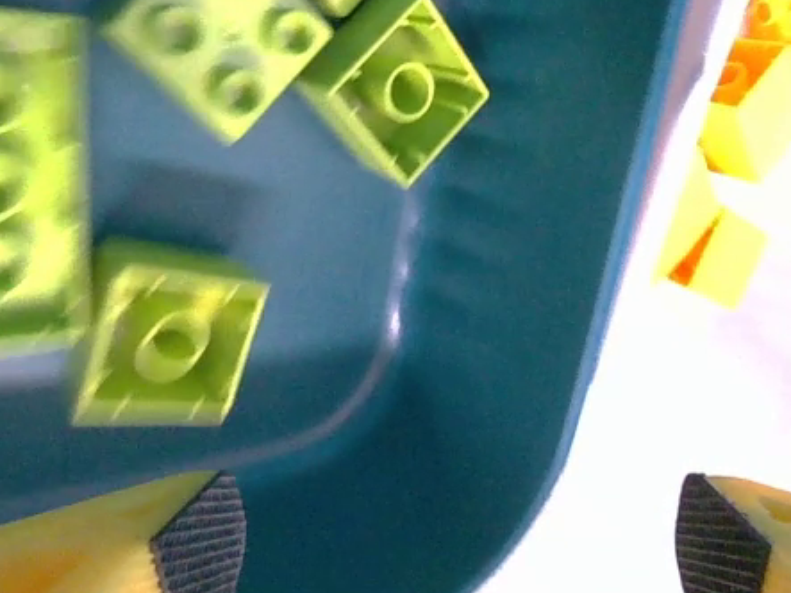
For the fingertips to be even with the light green lego at [391, 84], the arm must advance 9.0 cm.
For the fingertips to be even with the square green lego at [218, 24], the arm must advance 6.9 cm.
I need to move sideways to line up with the square green lego at [218, 24], and the move is 4.7 cm to the left.
Relative to my fingers, the light green lego at [391, 84] is on my left.
